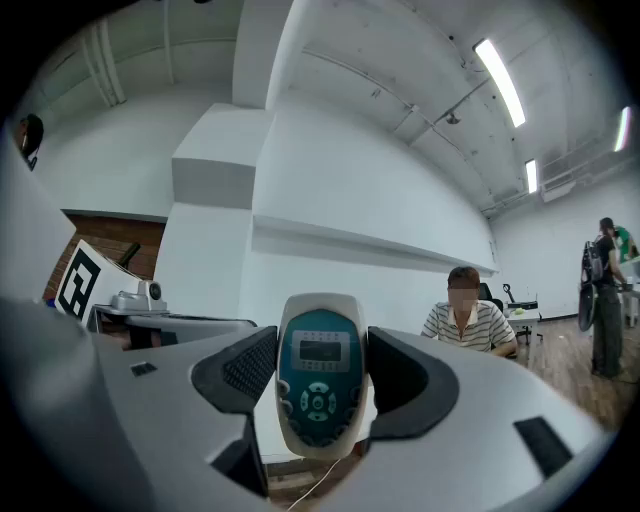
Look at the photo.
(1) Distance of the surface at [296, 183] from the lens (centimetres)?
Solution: about 84.3cm
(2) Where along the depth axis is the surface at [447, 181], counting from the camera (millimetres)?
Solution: about 1964mm
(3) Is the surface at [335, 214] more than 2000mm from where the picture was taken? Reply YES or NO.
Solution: NO
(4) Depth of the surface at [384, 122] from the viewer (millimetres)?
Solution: about 1429mm
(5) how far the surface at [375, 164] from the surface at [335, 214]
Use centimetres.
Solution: about 75.9cm
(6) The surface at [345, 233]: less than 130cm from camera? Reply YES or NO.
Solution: YES
